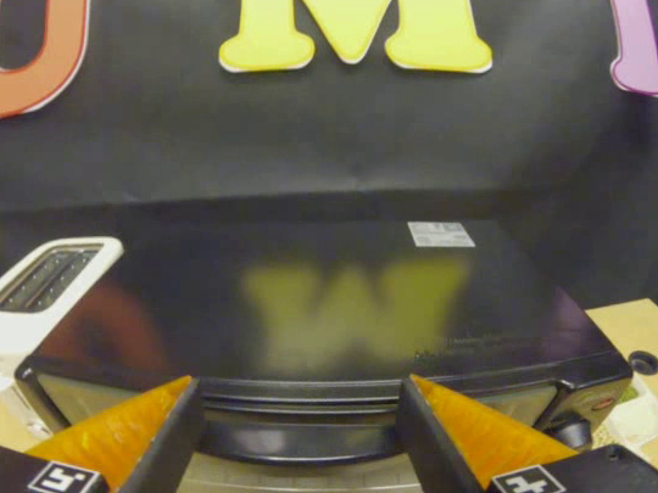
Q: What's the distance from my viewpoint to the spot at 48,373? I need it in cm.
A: 14.7 cm.
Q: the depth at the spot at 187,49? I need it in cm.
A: 39.2 cm.
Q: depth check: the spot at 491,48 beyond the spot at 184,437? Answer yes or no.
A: Yes.
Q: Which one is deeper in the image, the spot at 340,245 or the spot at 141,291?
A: The spot at 340,245.
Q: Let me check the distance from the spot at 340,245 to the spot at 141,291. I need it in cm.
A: 13.8 cm.
